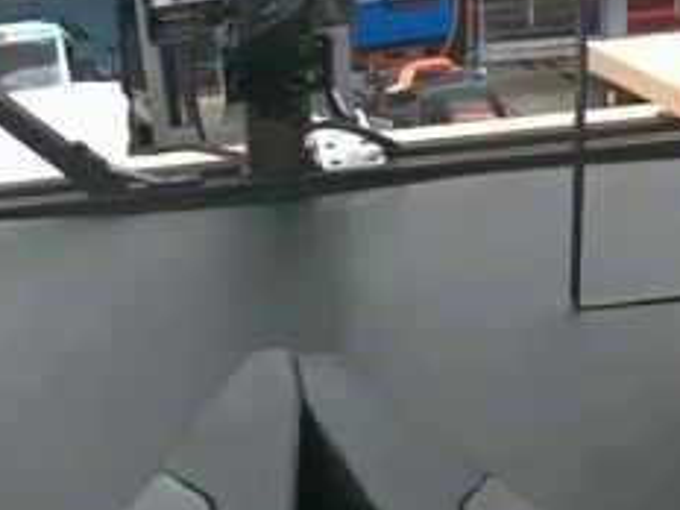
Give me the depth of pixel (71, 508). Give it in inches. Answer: 15.6 inches.
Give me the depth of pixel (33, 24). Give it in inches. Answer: 102.4 inches.
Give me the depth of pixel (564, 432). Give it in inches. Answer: 17.0 inches.
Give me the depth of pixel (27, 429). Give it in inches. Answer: 17.9 inches.
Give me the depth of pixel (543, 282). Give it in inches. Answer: 22.6 inches.
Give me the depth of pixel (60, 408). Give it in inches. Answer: 18.6 inches.
